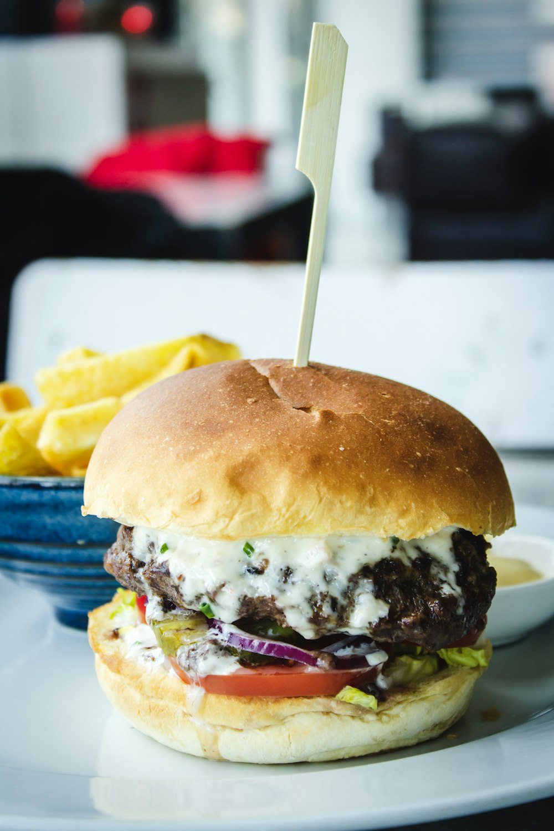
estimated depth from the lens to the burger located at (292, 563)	36.0 centimeters.
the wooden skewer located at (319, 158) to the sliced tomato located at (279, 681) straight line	14.5 centimeters.
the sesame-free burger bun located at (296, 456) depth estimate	35.7 centimeters.
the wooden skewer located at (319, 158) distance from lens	38.8 centimeters.
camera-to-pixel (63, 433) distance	43.5 centimeters.
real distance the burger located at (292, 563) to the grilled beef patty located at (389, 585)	2.6 centimeters.
